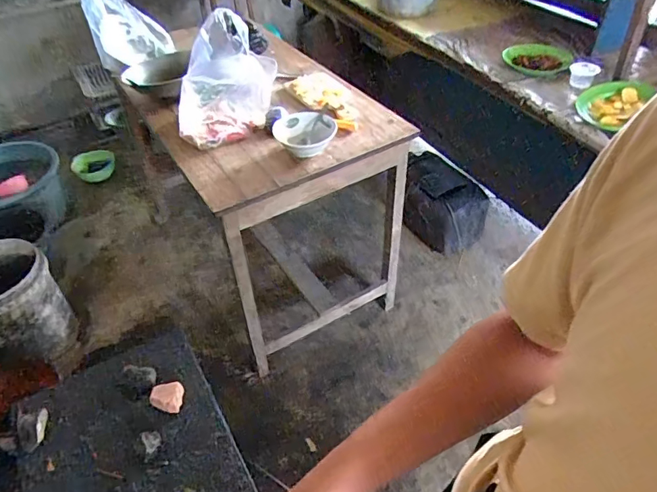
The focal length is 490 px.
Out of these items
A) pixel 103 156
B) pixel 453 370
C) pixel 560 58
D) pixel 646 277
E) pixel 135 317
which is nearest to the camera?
pixel 646 277

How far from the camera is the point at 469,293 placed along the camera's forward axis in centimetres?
178.1

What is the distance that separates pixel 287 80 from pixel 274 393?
101.2cm

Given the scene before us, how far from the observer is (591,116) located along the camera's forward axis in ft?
4.351

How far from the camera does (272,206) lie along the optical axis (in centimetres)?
120.6

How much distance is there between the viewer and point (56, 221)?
2201mm

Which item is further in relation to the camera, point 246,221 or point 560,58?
point 560,58

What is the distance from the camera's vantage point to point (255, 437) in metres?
1.489

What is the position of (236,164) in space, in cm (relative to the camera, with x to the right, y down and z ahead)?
(-23.1, -20.6, 122.4)

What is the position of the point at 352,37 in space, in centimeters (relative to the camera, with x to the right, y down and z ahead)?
(9.3, -80.5, 188.3)

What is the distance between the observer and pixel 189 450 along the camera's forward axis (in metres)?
1.000

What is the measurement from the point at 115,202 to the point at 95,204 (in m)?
0.088

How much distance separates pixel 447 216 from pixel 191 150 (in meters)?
1.079

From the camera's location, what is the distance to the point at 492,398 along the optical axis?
0.454 m

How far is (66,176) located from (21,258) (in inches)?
27.99

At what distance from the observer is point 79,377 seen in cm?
116.9

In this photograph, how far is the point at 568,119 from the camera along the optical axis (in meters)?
1.374

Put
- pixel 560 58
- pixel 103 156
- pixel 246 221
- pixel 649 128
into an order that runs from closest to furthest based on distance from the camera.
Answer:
pixel 649 128, pixel 246 221, pixel 560 58, pixel 103 156

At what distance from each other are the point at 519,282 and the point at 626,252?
19.5 cm

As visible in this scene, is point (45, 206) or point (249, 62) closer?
point (249, 62)

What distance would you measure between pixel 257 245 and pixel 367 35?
35.71 inches

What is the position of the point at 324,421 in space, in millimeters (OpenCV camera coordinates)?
(-13, 553, 1534)

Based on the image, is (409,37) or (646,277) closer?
(646,277)
